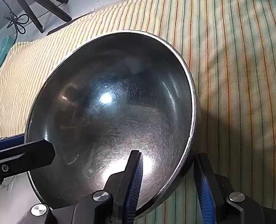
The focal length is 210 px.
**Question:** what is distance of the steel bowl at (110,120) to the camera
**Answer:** 18.1 cm

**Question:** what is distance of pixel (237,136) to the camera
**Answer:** 15.5 cm

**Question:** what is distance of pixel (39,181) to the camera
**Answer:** 14.2 cm

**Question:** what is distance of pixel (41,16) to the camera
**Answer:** 51.1 cm

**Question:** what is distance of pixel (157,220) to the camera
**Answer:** 16.6 cm

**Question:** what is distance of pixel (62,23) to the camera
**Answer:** 42.3 cm

